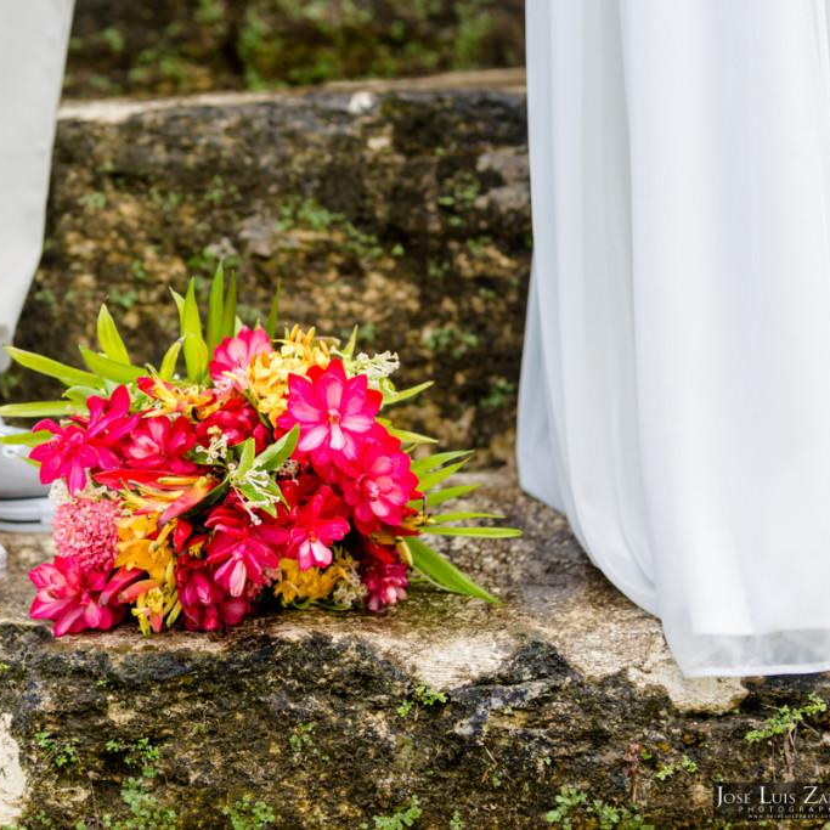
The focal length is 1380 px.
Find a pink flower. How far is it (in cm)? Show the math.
Position in the image: (329, 413)
Opposite edges: (318, 464), (340, 361)
Size in pixels = sqrt((340 - 318)**2 + (464 - 361)**2) = 105 px
True size ~ 7.5 cm
Distance from the camera = focal length * true size / size in pixels = 1380 * 7.5 / 105 = 98.6 cm
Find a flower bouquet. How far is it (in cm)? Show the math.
Position in the image: (232, 479)
Opposite edges: (4, 438), (515, 531)
Size in pixels = sqrt((515 - 4)**2 + (531 - 438)**2) = 519 px
True size ~ 38.7 cm
Distance from the camera = focal length * true size / size in pixels = 1380 * 38.7 / 519 = 102.9 cm
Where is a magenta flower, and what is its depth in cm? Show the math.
Position in the image: (85, 441)
Opposite edges: (39, 479), (129, 404)
Size in pixels = sqrt((129 - 39)**2 + (479 - 404)**2) = 117 px
True size ~ 8.6 cm
Distance from the camera = focal length * true size / size in pixels = 1380 * 8.6 / 117 = 101.4 cm
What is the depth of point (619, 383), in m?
1.14
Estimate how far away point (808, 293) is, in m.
0.99
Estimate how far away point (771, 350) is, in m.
1.00
